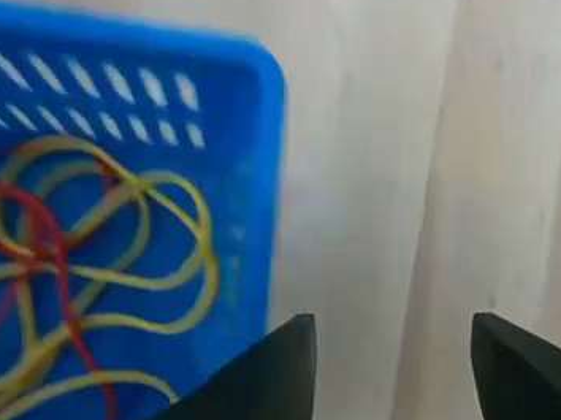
In the wrist cam view, is the blue basket located at column 3, row 73 up or down from where the gripper points, and by how much? No need to be exact. Tell me briefly.
A correction of 5 centimetres up.
Align with the blue basket located at column 3, row 73: left or right? Tell me briefly.
Left, I think.
Along the gripper's axis, how far is the blue basket located at column 3, row 73 ahead of the jaws? No need to be exact. Tell me briefly.
Roughly 2 centimetres.
